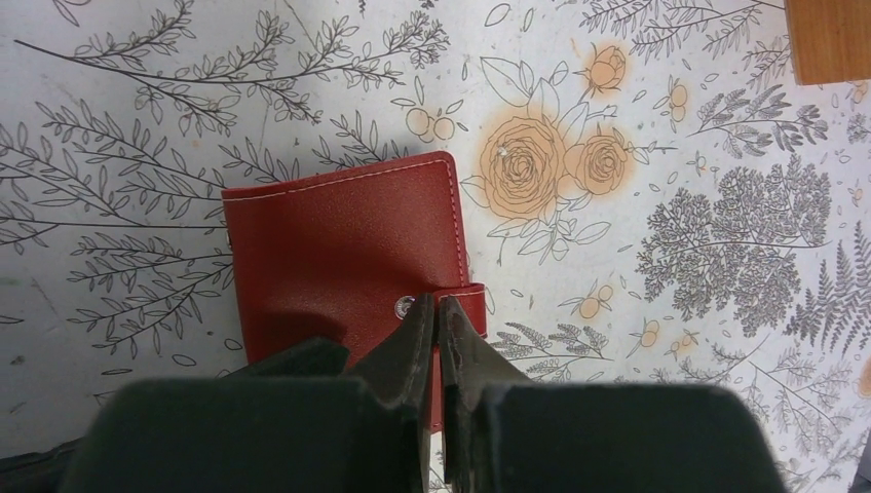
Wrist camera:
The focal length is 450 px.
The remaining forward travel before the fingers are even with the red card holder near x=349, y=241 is 14 mm.
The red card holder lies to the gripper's left.
